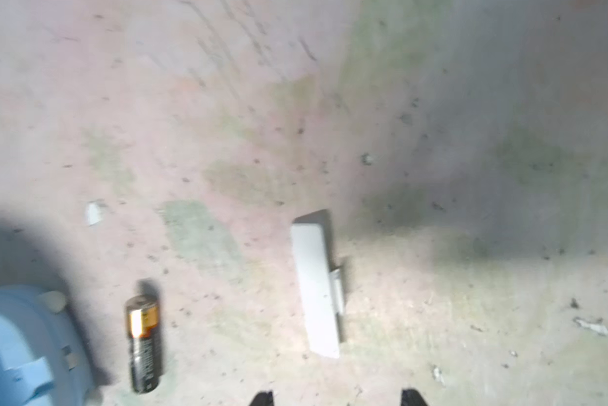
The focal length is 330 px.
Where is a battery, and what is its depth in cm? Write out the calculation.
Location: (144, 344)
Edge pixels: (141, 294), (147, 392)
Size in the image = √((147 − 141)² + (392 − 294)²) = 98 px
Physical size ≈ 5.1 cm
Depth = focal length × physical size ÷ size in the image = 330 × 5.1 ÷ 98 = 17.2 cm
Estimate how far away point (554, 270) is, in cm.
12.1
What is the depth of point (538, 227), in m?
0.119
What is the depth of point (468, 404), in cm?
14.3
